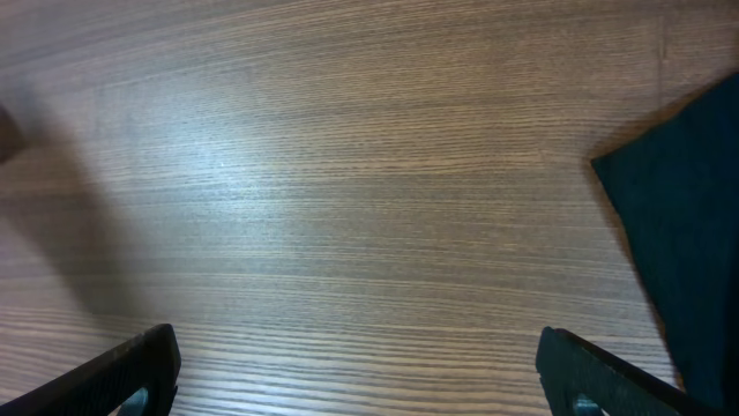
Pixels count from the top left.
Prompt: What's the distance from my viewpoint to the point at (658,82), in mm? No need to be exact.
Response: 255 millimeters.

Prompt: What is the distance between the camera and the point at (479,103), in mm? No need to be exact.
Response: 282 millimeters.

Prompt: Which is at a greater distance from the camera, the point at (192,238) or the point at (415,155)?
Response: The point at (192,238).

Prompt: The point at (187,68) is less than 800 millimeters from camera, true? Write 1 for yes and 0 for no.
Response: 1

Prompt: how far away is the point at (106,244) from the camera in this shot
(in mm) No need to be exact.
Response: 360 millimeters.

